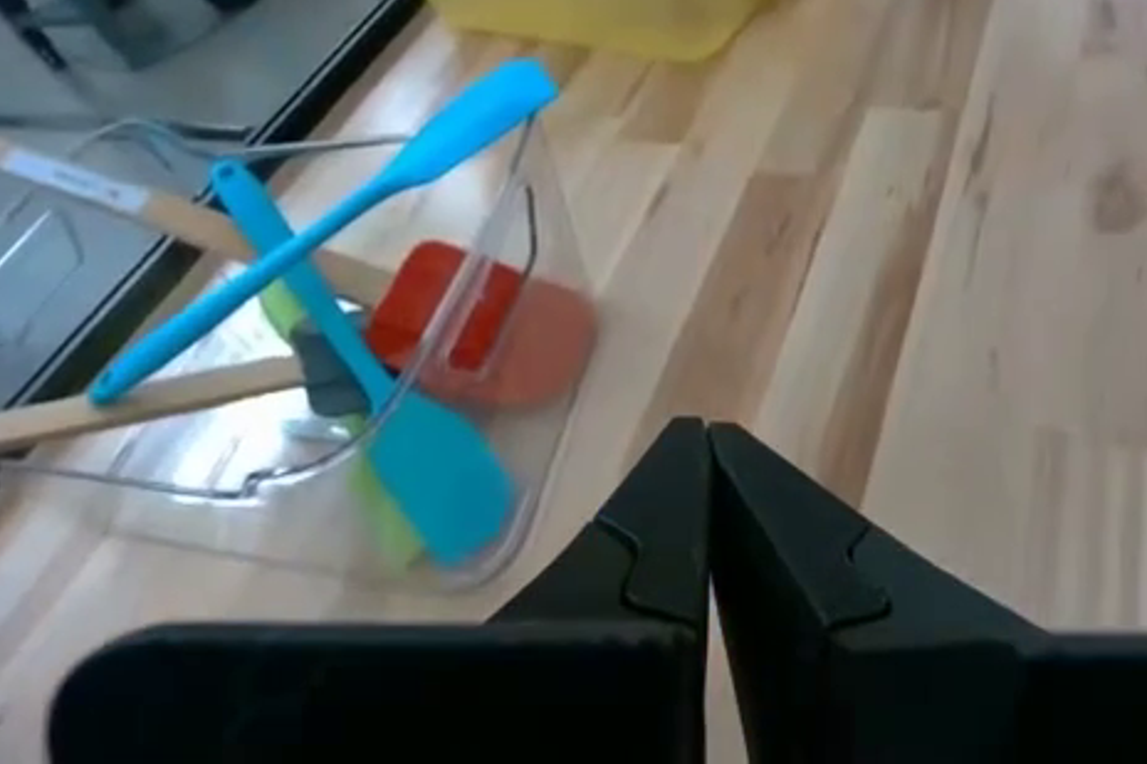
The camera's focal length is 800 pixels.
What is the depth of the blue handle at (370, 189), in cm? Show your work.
Physical size ≈ 19.1 cm
Opposite edges: (96, 378), (543, 71)
Apparent size = √((543 - 96)² + (378 - 71)²) = 542 px
Depth = focal length · physical size / apparent size = 800 · 19.1 / 542 = 28.2 cm
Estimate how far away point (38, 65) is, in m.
3.41
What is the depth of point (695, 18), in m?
0.44
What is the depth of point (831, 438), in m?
0.29
